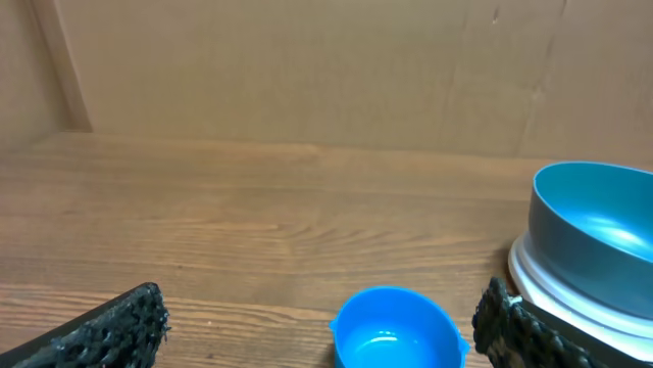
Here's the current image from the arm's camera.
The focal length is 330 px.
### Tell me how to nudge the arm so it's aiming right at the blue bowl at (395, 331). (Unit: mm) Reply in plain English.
55 millimetres to the right and 153 millimetres down, roughly.

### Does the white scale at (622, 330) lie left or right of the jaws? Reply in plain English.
It's right for the white scale.

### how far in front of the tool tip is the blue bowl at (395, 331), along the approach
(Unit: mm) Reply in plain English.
Estimated 118 millimetres.

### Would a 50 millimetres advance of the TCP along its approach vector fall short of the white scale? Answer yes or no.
yes

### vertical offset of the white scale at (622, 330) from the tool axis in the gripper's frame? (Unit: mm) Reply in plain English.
In the gripper's frame, the vertical correction needed to align with the white scale at (622, 330) is 141 millimetres down.

